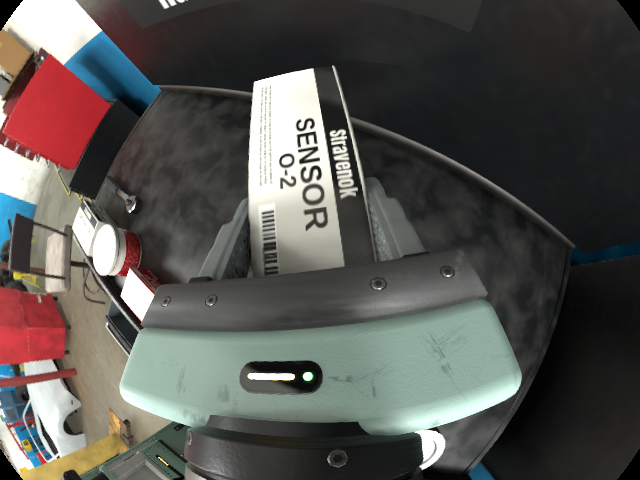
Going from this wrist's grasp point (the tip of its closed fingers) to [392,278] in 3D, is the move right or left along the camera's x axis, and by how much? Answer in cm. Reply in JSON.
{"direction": "right", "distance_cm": 2.7}

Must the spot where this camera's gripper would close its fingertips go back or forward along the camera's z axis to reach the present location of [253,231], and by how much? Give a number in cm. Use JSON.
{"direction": "back", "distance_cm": 2.4}

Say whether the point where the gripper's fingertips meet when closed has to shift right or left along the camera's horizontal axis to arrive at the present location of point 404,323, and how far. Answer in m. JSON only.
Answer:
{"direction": "right", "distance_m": 0.026}

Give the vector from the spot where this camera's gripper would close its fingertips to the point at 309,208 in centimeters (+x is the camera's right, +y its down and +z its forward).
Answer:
(0.1, 0.9, -2.5)

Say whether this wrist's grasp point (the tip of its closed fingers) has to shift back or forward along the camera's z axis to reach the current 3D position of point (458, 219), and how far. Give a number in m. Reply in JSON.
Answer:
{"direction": "forward", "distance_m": 0.143}

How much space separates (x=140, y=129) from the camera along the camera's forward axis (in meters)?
0.42

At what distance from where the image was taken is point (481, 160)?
241 mm

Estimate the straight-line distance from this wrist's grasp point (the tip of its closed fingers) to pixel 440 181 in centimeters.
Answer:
25.2

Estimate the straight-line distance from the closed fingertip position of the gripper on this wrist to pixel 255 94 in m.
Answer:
0.10

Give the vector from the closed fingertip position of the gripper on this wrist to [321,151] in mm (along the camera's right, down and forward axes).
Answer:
(8, -27, -18)

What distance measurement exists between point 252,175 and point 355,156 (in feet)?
0.21

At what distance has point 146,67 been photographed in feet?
1.07

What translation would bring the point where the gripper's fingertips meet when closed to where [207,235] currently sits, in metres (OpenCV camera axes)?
(-0.171, 0.019, 0.184)

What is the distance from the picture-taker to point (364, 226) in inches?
4.68

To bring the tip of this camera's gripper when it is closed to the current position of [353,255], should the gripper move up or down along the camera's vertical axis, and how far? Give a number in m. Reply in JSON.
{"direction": "down", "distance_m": 0.034}

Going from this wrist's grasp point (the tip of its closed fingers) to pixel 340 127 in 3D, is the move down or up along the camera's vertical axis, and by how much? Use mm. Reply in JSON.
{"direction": "up", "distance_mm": 45}

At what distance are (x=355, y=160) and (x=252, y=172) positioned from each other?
2.49 inches

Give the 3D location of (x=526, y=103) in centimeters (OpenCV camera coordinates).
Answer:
(19.5, -12.9, 12.7)

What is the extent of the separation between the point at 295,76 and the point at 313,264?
14.8cm

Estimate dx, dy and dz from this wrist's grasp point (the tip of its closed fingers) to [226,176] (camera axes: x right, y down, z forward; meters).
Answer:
(-0.148, -0.078, 0.199)
